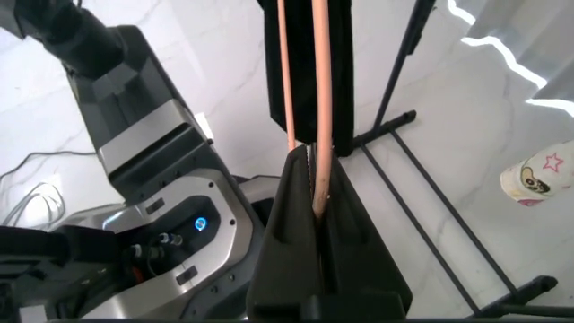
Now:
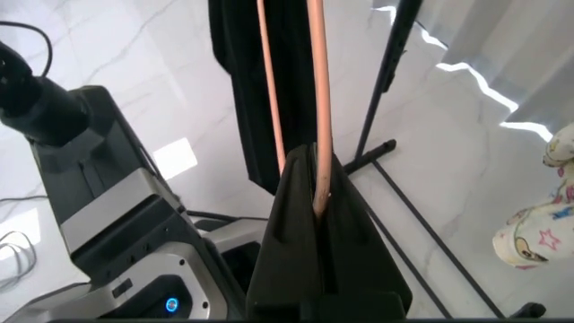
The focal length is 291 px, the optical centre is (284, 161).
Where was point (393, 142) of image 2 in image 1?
[413, 112]
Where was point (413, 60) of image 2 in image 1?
[439, 31]
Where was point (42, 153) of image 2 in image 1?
[80, 85]
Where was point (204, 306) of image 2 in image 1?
[232, 223]
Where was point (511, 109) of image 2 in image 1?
[539, 86]
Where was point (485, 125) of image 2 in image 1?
[511, 100]
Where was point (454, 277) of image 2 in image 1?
[466, 247]
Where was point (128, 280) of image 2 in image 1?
[161, 199]
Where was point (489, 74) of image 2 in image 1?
[517, 49]
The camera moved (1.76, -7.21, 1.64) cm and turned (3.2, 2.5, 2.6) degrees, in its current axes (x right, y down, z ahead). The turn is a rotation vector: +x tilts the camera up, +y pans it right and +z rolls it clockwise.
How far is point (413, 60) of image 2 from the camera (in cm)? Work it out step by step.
In image 1: (439, 31)
Lens distortion: small
Corrected for the turn = (439, 31) rotated by (-3.2, -2.5, -2.6) degrees = (414, 46)
Shift in y = 46 - 60 = -14 px
Pixels from centre = 46 - 161 = -115 px
Depth = (focal length * move down - pixels from centre * move ahead) / shift = (291 * (-7.21) - (-115) * 1.64) / (-14) = (-2098.11 - (-188.6)) / (-14) = -1909.51 / (-14) = 136.4 cm
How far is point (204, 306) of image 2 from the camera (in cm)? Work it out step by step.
In image 1: (232, 223)
Lens distortion: small
Corrected for the turn = (232, 223) rotated by (-3.2, -2.5, -2.6) degrees = (221, 243)
Shift in y = 243 - 306 = -63 px
Pixels from centre = 243 - 161 = 82 px
Depth = (focal length * move down - pixels from centre * move ahead) / shift = (291 * (-7.21) - 82 * 1.64) / (-63) = (-2098.11 - 134.48) / (-63) = -2232.59 / (-63) = 35.4 cm
